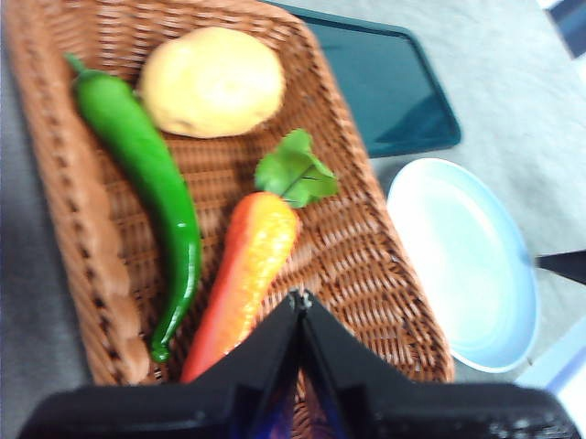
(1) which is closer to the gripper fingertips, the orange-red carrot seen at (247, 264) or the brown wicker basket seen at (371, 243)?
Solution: the orange-red carrot
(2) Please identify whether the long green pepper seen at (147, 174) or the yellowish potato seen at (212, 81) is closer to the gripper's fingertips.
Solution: the long green pepper
